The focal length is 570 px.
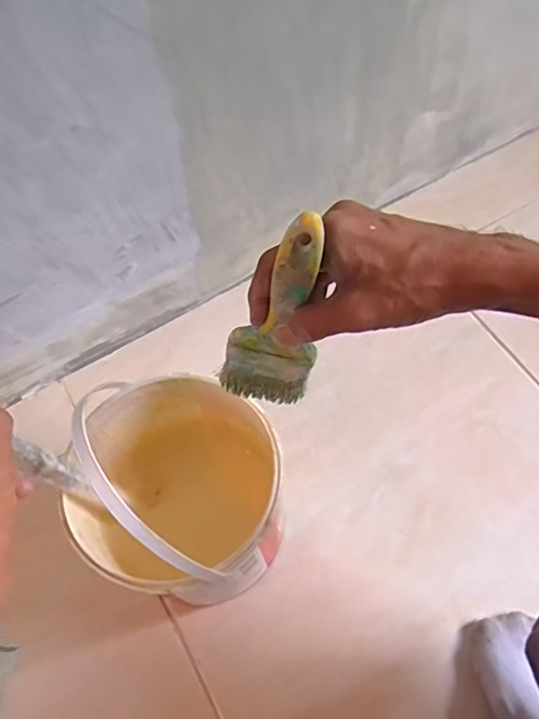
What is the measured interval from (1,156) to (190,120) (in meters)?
0.17

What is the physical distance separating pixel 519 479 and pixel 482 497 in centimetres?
4.9

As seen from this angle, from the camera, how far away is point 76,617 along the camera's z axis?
0.58 m

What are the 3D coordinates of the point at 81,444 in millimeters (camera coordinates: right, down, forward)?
(-125, 57, 379)

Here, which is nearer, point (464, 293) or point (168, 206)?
point (464, 293)

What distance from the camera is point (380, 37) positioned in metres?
0.60

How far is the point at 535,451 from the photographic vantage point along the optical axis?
654mm

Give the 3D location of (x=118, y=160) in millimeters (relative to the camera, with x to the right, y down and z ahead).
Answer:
(-142, -187, 535)

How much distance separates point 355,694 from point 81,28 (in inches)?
24.78

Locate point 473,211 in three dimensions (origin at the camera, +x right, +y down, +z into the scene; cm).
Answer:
(30.6, -22.2, 85.3)

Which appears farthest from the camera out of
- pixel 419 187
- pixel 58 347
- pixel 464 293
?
pixel 419 187

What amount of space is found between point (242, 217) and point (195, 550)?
15.31 inches

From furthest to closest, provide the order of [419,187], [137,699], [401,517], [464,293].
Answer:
[419,187]
[401,517]
[137,699]
[464,293]

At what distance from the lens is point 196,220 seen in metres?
0.66

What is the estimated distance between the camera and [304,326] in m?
0.34

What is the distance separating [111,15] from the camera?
438 mm

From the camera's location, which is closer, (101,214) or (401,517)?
(101,214)

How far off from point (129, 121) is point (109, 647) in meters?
0.51

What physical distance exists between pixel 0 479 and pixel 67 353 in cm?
40.2

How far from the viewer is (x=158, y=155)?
55.6cm

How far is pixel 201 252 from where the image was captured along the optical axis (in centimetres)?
70.7

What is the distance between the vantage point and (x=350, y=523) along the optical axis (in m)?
0.63

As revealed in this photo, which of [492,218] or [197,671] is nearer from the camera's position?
[197,671]
